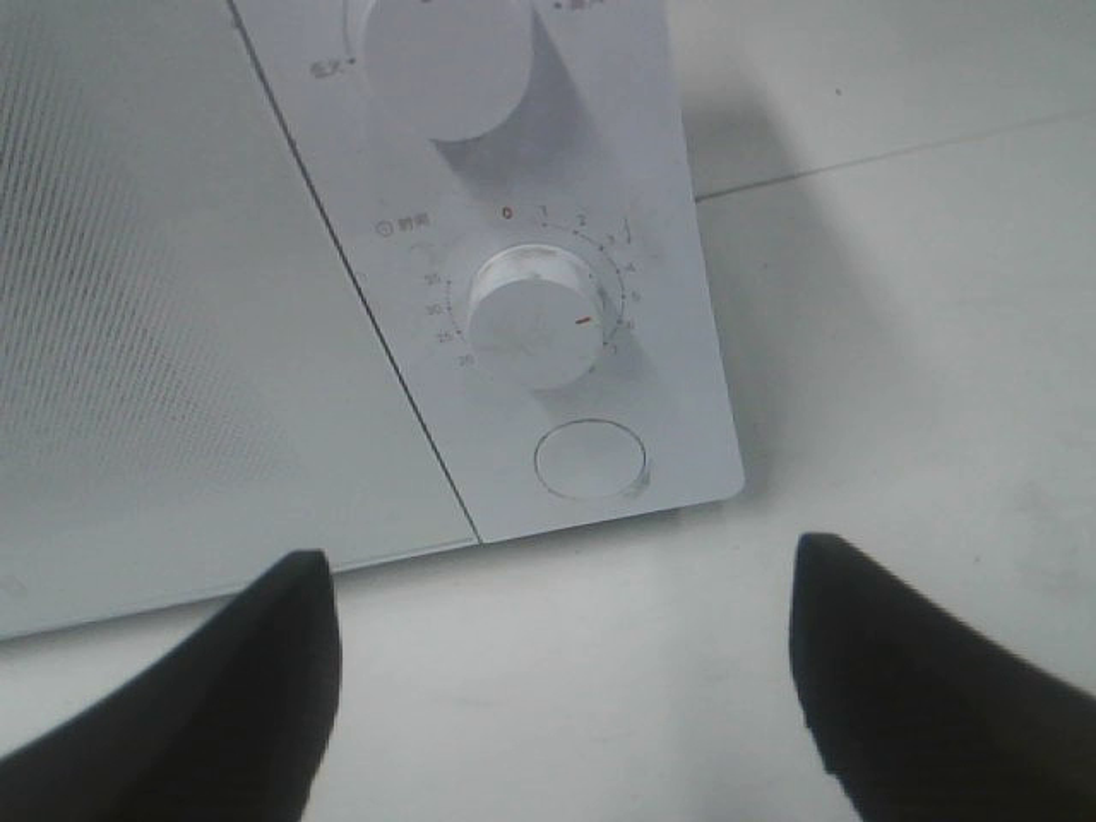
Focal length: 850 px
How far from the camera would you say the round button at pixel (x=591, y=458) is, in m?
0.268
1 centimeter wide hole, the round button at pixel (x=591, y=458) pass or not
no
